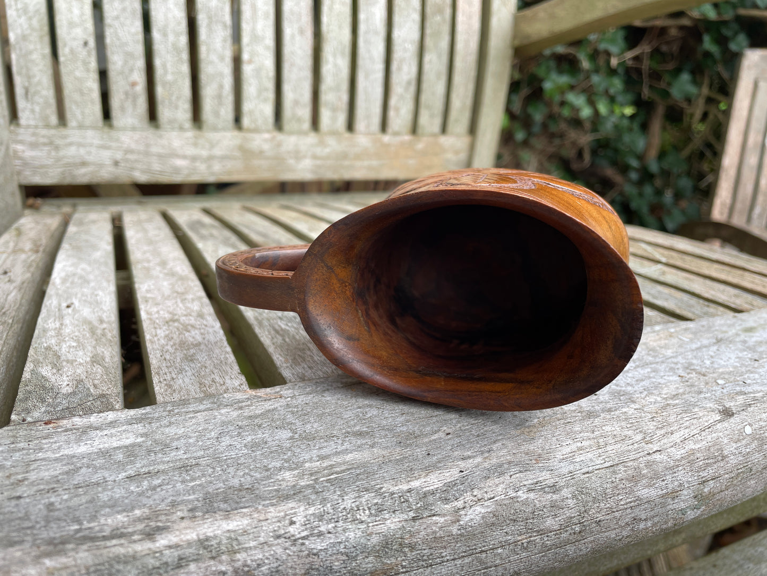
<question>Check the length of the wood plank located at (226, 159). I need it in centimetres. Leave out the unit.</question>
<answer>46.7</answer>
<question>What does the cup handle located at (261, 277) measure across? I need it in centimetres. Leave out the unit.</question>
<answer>3.1</answer>
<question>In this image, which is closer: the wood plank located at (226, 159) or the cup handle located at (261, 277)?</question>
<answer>cup handle</answer>
